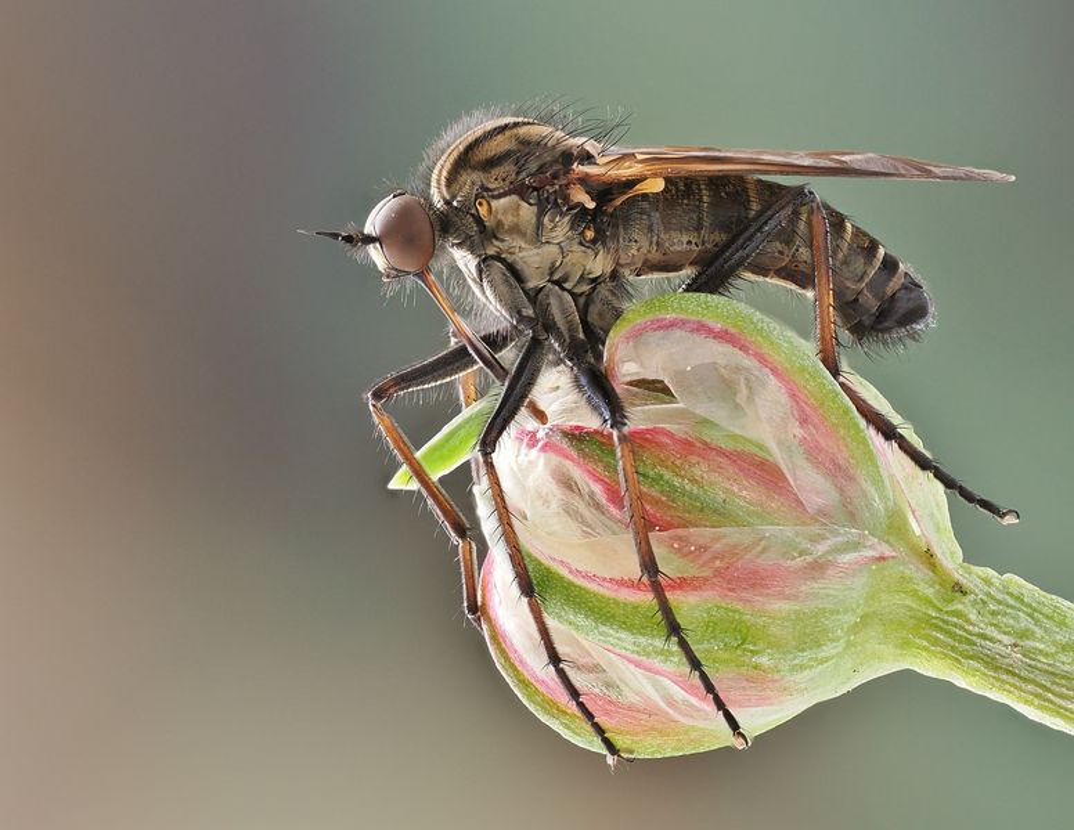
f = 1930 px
1. What depth would a depth sensor at the camera report for the fly? Round it.
0.03 m, roughly.
